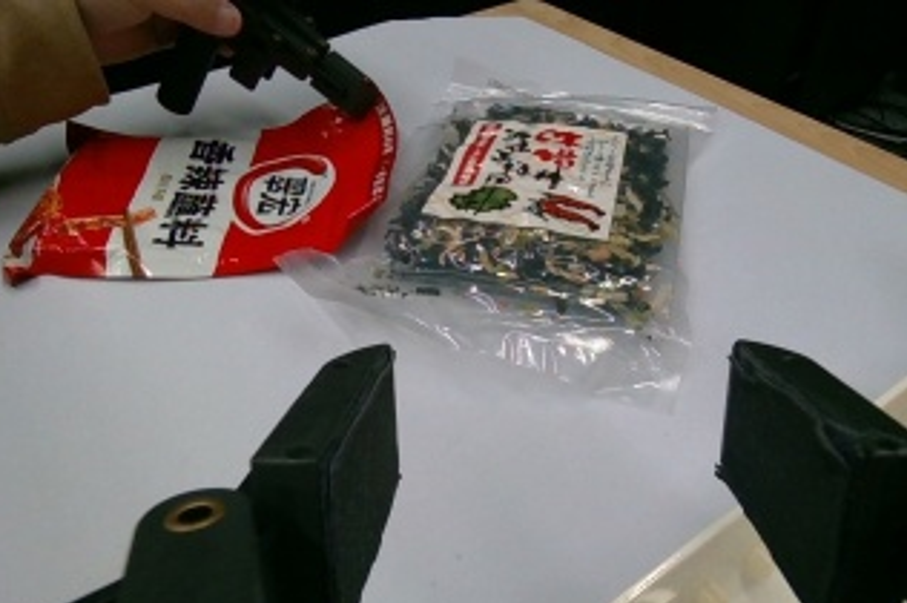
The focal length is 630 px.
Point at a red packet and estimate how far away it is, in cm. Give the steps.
Position in the image: (162, 208)
Endpoints: (33, 210), (387, 180)
Size in the image = sqrt((387 - 33)**2 + (210 - 180)**2) = 355 px
Real size ~ 20.3 cm
Depth = focal length * real size / size in the image = 630 * 20.3 / 355 = 36.0 cm
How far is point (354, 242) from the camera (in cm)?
34.9
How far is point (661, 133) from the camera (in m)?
0.410
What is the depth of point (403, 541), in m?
0.232
